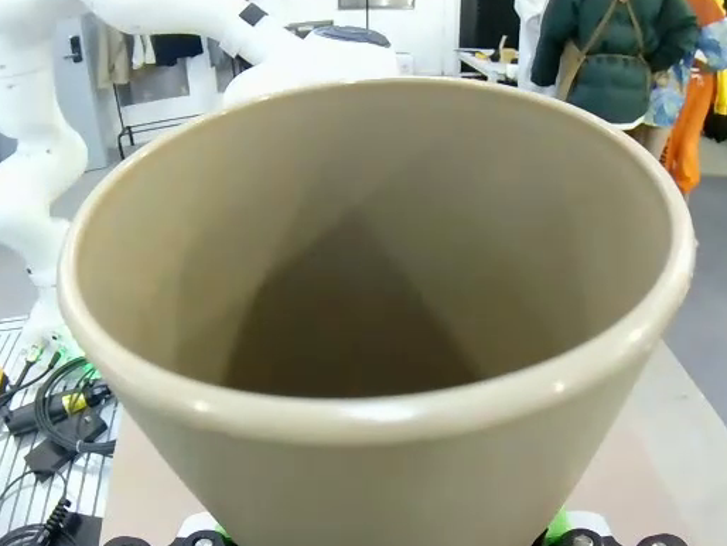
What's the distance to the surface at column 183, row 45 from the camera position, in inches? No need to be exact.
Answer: 135 in.
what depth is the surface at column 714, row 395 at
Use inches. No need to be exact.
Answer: 62 in.
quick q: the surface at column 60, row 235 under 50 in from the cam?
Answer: Yep.
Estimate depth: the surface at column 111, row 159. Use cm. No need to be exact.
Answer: 368 cm.
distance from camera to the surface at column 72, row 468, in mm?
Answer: 652 mm.
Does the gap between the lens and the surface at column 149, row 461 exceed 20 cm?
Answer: Yep.
